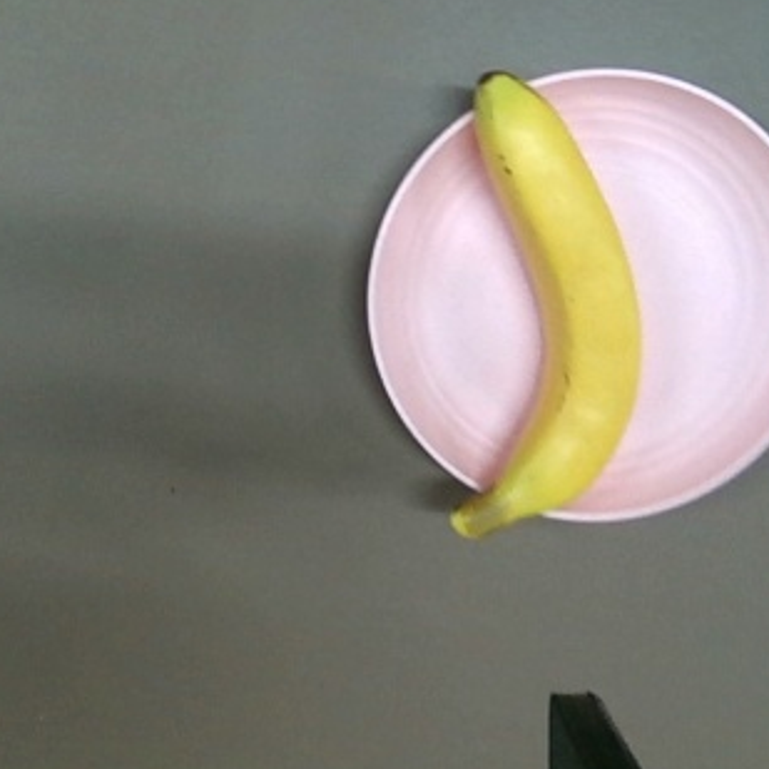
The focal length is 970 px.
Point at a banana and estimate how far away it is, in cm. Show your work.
Pixel: (558, 215)
Opposite edges: (542, 510), (563, 123)
Apparent size = √((563 - 542)² + (510 - 123)²) = 388 px
Real size ≈ 16.0 cm
Distance = focal length × real size / apparent size = 970 × 16.0 / 388 = 40.0 cm
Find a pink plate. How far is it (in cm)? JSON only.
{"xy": [717, 220], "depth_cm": 41.2}
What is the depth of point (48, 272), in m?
0.462
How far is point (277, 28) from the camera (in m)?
0.430
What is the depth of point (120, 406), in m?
0.470
